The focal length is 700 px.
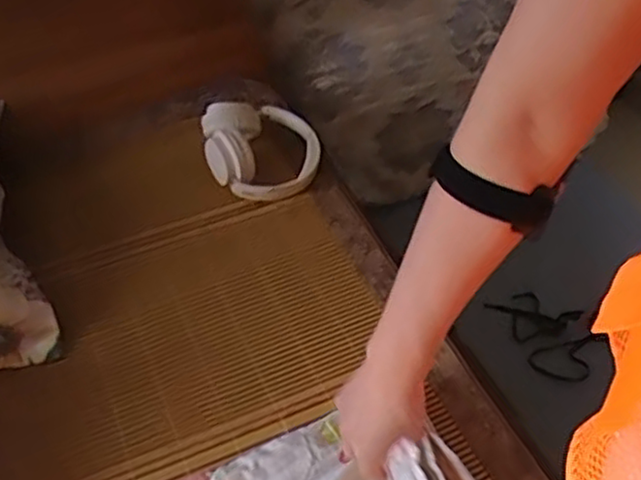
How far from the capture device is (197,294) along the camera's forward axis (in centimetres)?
96.1

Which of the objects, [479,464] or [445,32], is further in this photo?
[445,32]

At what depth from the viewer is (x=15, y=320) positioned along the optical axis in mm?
848

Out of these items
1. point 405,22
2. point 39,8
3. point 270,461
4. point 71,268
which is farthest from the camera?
point 405,22

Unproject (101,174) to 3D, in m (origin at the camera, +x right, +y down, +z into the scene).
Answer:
(-0.346, -0.102, 1.132)

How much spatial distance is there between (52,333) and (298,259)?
33.3 cm

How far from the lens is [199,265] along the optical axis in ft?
3.24

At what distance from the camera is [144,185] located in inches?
44.69

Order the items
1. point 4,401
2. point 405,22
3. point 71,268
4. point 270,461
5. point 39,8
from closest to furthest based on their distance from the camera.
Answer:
point 270,461, point 4,401, point 71,268, point 39,8, point 405,22

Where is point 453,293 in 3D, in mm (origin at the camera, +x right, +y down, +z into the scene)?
(93, 38, 485)

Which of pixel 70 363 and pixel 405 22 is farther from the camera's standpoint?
pixel 405 22

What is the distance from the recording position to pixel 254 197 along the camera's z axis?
1.03 metres

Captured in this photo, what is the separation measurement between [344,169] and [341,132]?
0.07 meters

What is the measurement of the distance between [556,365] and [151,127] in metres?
0.81

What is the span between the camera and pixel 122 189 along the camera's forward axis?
1120mm

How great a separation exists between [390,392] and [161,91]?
2.709 ft

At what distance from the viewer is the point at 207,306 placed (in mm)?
949

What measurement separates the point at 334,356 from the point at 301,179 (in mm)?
300

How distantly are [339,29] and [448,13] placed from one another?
0.717ft

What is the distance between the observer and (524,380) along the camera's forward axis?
3.932 feet

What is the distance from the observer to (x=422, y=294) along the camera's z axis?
0.49 m

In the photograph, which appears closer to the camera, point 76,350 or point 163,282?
point 76,350

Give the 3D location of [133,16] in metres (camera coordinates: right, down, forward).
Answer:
(-0.291, -0.344, 1.135)
